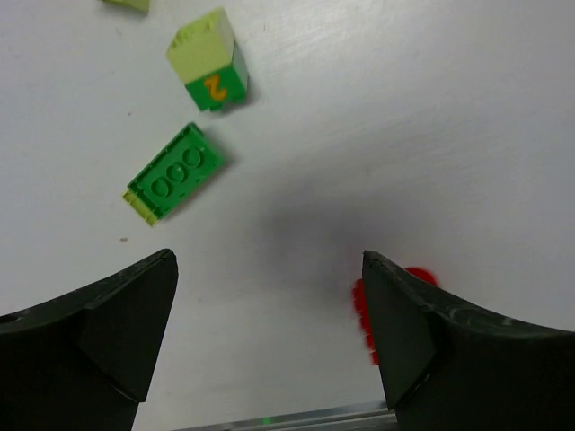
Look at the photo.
[INFO] more distant: the two-tone block at pixel (208, 63) or the green brick at pixel (172, 173): the green brick
[INFO] range to the white desk at pixel (422, 135): 22.9 centimeters
[INFO] estimated 3D distance, the two-tone block at pixel (208, 63) to the green brick at pixel (172, 173): 7.6 centimeters
[INFO] greater camera distance (the spot at (393, 206), the spot at (102, 264)): the spot at (102, 264)
